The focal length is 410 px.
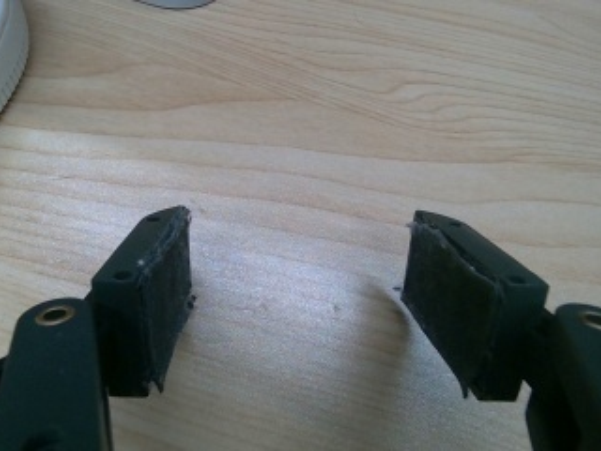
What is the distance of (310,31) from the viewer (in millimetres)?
167

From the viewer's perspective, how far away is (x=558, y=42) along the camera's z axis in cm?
18.9

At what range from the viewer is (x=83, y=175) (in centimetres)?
11.6

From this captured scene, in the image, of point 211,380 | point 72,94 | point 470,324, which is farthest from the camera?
point 72,94

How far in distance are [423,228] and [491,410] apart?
5.1 centimetres

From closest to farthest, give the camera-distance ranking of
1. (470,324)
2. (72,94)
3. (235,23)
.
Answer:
(470,324)
(72,94)
(235,23)

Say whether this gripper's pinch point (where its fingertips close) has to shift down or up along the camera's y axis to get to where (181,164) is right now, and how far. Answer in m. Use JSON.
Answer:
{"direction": "up", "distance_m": 0.025}

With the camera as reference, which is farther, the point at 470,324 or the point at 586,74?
the point at 586,74

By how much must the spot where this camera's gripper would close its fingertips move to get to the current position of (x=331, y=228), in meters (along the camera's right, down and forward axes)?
(0.010, -0.006, 0.009)

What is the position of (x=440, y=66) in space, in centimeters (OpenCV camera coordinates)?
(5.6, -6.4, 16.8)

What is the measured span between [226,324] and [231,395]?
0.056 ft

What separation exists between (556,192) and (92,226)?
0.483ft

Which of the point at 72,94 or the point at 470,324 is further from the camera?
the point at 72,94

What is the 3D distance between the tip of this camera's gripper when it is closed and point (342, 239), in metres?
0.01

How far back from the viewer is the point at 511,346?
70mm

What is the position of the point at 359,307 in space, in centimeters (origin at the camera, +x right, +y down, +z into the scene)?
(1.5, 2.2, 11.1)

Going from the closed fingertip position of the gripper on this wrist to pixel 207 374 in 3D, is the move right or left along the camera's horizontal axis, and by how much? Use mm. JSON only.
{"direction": "left", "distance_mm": 21}

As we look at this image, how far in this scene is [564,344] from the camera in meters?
0.06

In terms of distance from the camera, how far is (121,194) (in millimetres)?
115

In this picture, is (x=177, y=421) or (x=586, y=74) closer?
(x=177, y=421)

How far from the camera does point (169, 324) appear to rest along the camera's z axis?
7.5 centimetres

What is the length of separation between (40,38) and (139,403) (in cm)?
13.5

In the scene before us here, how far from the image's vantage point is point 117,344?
0.209ft

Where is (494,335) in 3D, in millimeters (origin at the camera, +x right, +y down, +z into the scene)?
(31, 18, 69)

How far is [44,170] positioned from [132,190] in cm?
2.7

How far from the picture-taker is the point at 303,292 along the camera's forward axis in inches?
4.34

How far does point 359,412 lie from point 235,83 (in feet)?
0.37
